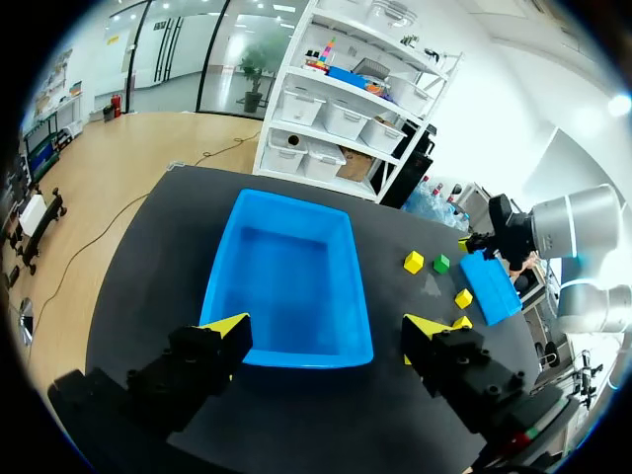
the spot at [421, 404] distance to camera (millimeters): 220
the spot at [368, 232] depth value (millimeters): 448
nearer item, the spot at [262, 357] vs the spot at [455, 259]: spot at [262, 357]
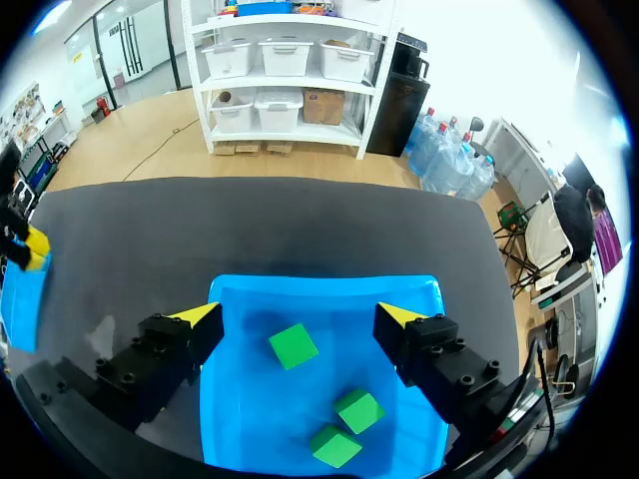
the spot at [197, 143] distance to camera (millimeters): 1479
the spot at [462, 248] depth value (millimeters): 250
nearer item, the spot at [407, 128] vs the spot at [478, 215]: spot at [478, 215]
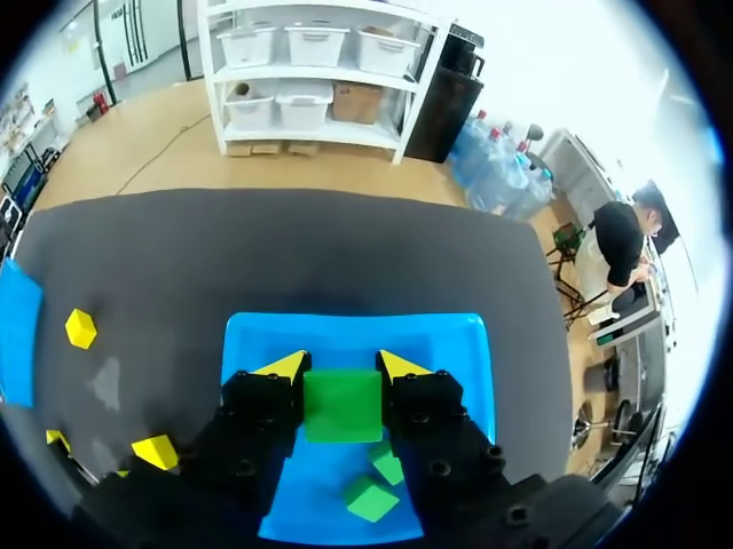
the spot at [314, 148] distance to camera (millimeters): 1320
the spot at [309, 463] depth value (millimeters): 146
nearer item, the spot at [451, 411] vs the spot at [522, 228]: spot at [451, 411]
